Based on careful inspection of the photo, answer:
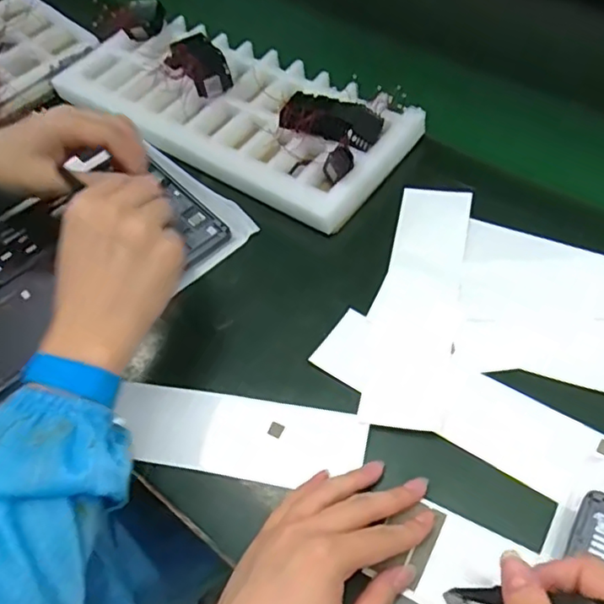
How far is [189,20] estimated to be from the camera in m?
0.675

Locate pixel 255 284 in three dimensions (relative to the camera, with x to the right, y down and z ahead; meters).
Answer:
(-0.037, -0.014, 0.474)

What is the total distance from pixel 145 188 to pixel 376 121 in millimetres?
228

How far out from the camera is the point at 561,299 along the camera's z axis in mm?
440

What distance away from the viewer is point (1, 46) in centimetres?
69.4

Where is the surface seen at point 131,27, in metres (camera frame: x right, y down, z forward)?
(-0.184, -0.297, 0.657)

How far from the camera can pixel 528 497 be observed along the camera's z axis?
1.182 feet

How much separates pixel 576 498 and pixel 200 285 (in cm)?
31.9

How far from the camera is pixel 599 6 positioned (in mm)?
667

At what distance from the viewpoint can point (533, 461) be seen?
14.63 inches

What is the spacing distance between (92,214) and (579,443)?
34.4cm

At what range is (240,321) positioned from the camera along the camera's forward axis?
1.492 feet

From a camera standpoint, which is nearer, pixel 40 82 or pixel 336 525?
pixel 336 525

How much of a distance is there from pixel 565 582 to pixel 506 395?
0.460ft

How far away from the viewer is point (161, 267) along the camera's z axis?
1.268 ft

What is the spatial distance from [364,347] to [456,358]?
6.7 centimetres

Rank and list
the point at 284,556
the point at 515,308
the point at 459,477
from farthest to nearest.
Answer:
the point at 515,308 > the point at 459,477 > the point at 284,556

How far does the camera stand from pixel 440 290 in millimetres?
458

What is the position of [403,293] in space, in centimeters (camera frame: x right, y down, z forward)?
(8.0, -0.6, 46.0)

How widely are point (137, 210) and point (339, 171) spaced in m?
0.190

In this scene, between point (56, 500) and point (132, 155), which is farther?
point (132, 155)

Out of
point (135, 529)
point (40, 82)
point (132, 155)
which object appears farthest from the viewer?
point (40, 82)

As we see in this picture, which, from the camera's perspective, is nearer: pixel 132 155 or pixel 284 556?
pixel 284 556
